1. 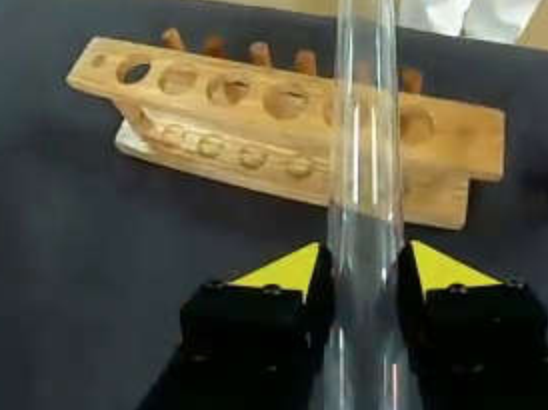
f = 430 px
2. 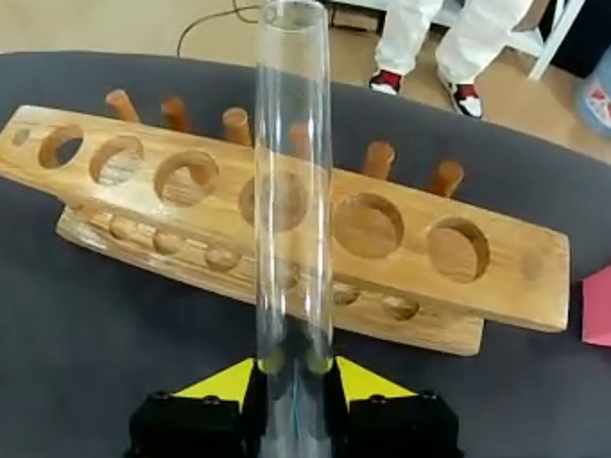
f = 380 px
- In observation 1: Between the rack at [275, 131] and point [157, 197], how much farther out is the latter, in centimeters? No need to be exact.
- Approx. 9 centimetres.
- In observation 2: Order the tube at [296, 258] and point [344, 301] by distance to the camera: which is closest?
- The tube at [296, 258].
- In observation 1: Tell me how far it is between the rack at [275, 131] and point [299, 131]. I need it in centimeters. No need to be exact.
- Approx. 1 centimetre.
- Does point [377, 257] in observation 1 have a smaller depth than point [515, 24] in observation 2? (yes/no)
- Yes.
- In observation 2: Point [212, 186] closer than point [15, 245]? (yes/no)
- Yes.
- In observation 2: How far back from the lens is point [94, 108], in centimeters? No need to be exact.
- Approx. 24 centimetres.
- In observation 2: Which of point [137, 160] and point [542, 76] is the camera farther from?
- Point [542, 76].
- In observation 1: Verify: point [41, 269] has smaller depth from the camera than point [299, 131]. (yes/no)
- No.
